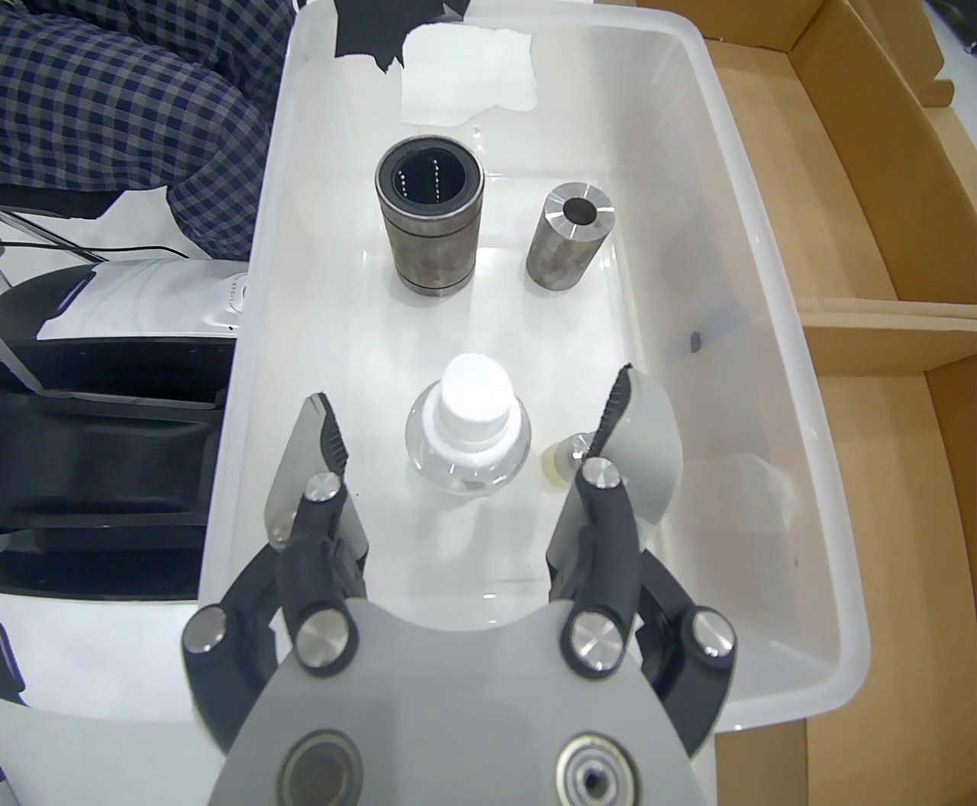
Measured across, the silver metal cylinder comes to 3.6 cm.
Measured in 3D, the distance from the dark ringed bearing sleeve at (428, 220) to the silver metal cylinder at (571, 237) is 7.4 cm.
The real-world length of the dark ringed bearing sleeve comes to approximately 7.8 cm.
